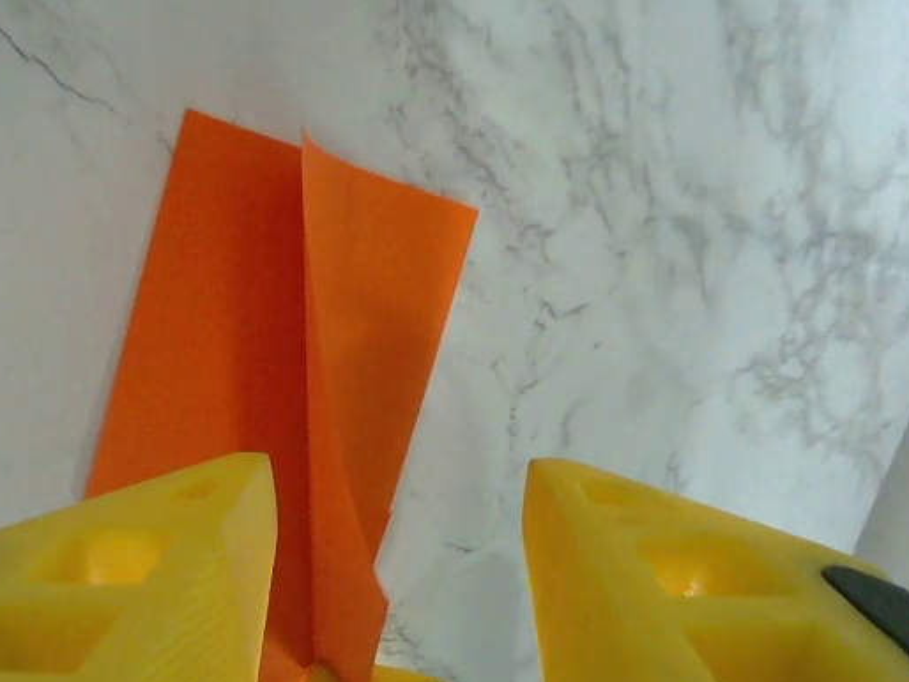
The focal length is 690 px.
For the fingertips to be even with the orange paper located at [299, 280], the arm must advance 3.5 inches.
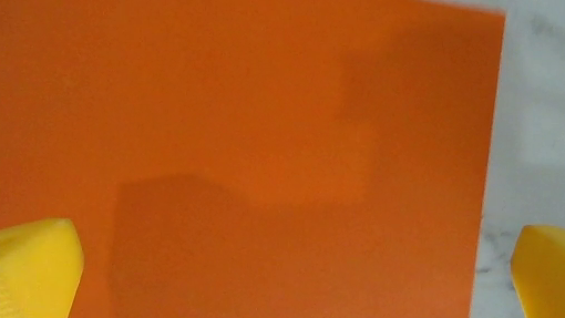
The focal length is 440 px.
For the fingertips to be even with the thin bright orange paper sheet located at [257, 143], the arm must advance 2.0 inches.
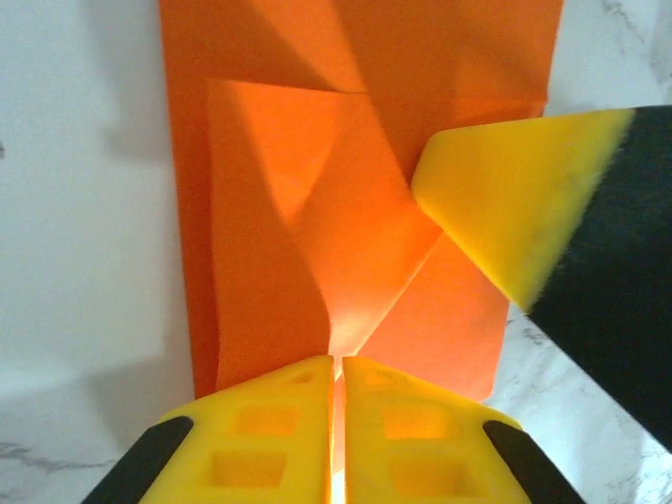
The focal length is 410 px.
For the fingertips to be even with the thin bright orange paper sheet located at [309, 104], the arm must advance 0.4 inches.
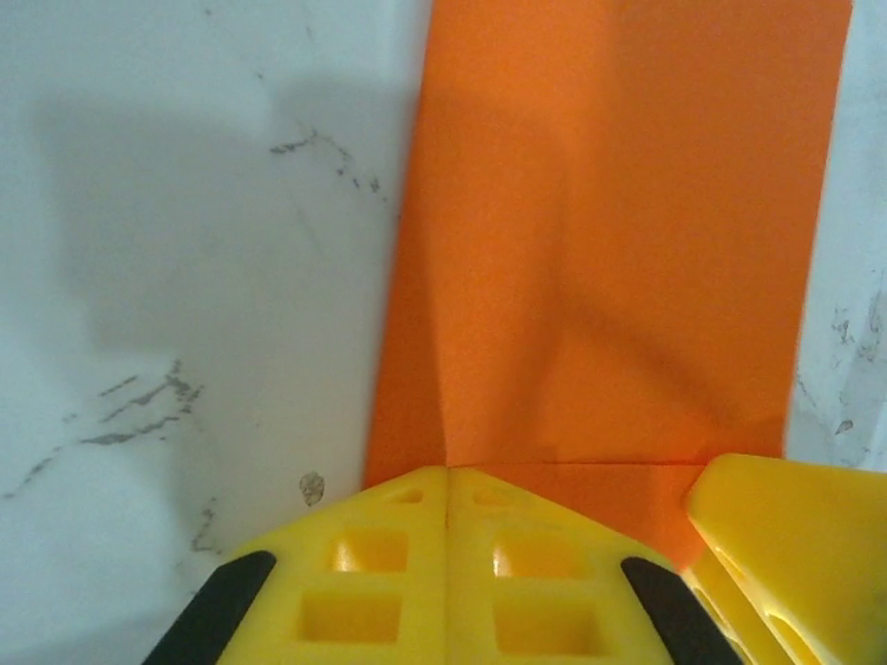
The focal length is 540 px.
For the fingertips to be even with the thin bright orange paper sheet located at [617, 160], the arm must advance 1.3 inches.
